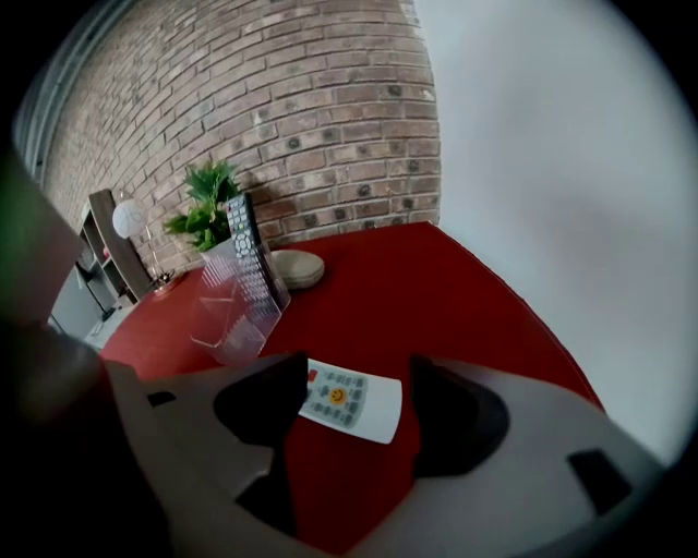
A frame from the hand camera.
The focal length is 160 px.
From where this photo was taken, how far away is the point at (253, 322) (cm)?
I'd estimate 18.9 cm.

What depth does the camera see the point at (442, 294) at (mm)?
About 229 mm.

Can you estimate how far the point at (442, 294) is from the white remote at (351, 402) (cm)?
Somewhere around 19.1 cm.

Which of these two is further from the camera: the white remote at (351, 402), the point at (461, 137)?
The point at (461, 137) is the farther one.

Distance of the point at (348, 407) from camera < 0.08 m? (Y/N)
N

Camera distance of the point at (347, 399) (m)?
The camera is 0.125 m from the point at (347, 399).

